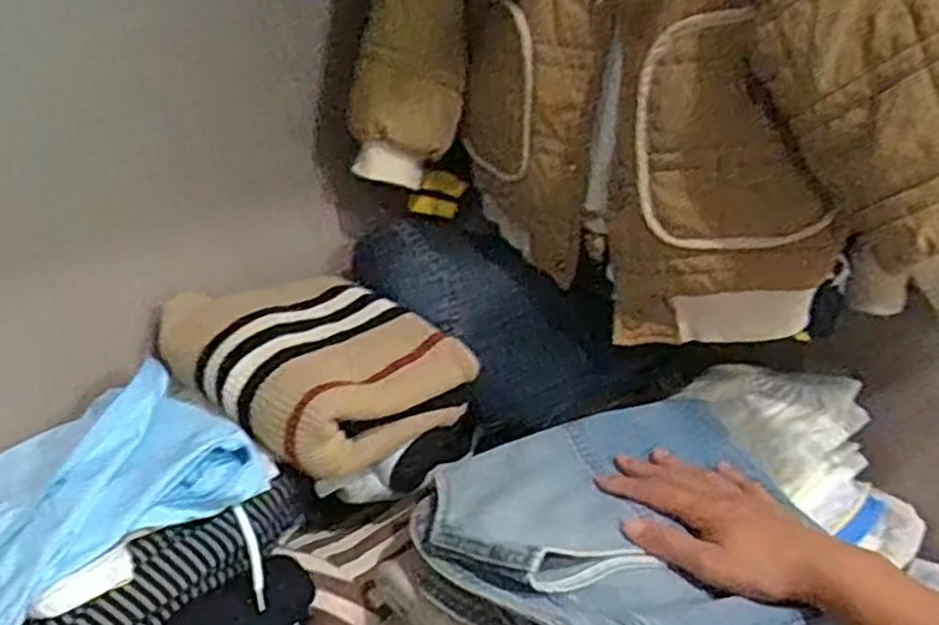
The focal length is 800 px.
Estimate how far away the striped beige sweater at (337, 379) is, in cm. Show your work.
Opposite edges: (178, 295), (423, 436)
Actual span ≈ 22.3 cm
Apparent span = sqrt((423 - 178)^2 + (436 - 295)^2) = 283 px
Distance from the camera = focal length * actual span / apparent span = 800 * 22.3 / 283 = 63.0 cm
